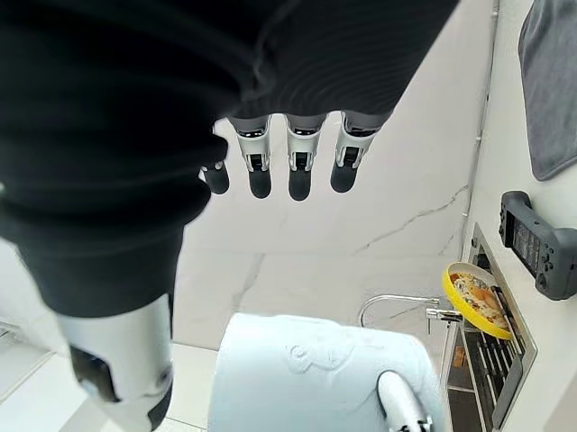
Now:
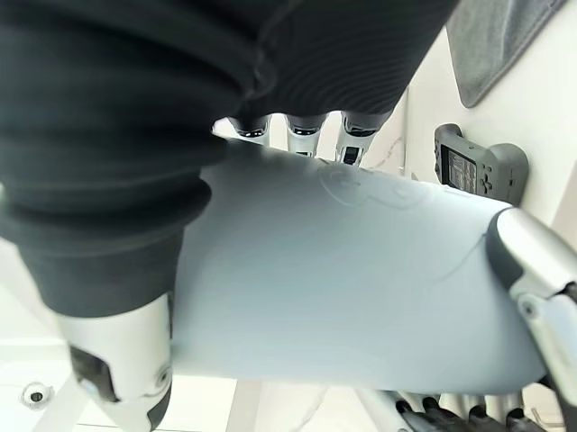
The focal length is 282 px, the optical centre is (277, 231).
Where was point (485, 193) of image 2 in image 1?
[545, 272]
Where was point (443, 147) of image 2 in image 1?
[508, 213]
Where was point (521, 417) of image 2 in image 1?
out of view
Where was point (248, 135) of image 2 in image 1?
on the gripper
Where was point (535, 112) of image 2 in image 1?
out of view
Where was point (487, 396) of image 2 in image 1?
out of view
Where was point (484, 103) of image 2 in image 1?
[555, 181]
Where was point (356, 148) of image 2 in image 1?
on the gripper
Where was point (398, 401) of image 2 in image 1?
out of view
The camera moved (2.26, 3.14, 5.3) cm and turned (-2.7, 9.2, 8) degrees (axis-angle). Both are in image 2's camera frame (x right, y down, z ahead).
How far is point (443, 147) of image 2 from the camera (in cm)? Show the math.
Same point in image 1: (508, 213)
Lens distortion: small
Without the rotation = (508, 213) rotated by (2.7, -9.2, -8) degrees = (437, 176)
Shift in y = 176 − 147 = 29 px
Pixels from centre = 176 − 231 = -55 px
Depth = (focal length × move down − pixels from centre × move ahead) / shift = (282 × 3.14 − (-55) × 5.3) / 29 = (885.48 − (-291.5)) / 29 = 1176.98 / 29 = 40.6 cm
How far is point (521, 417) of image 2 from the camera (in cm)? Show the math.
Same point in image 1: out of view, so can't triangulate
Estimated depth ≈ 11.9 cm
